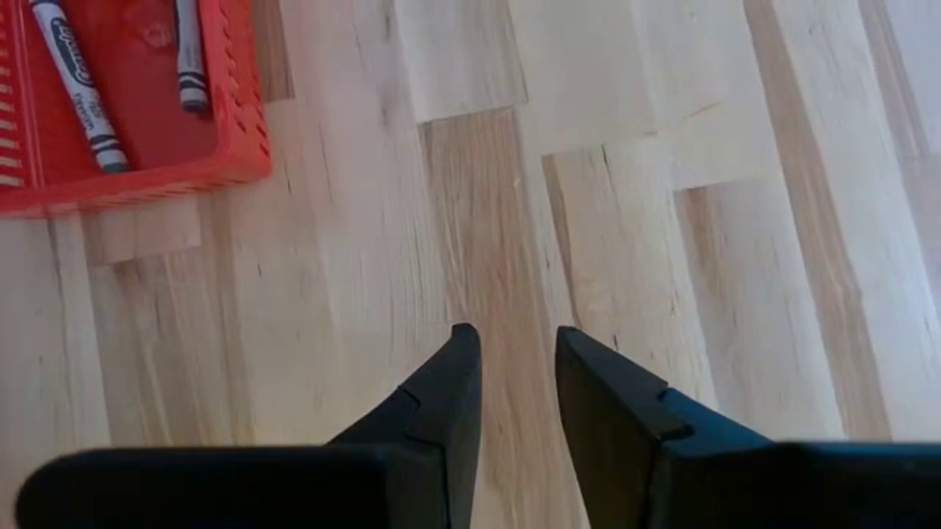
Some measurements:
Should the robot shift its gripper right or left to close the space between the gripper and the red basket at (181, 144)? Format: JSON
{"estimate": "left"}
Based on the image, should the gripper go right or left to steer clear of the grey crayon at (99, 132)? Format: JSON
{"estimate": "right"}
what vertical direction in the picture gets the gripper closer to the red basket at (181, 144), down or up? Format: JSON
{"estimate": "up"}
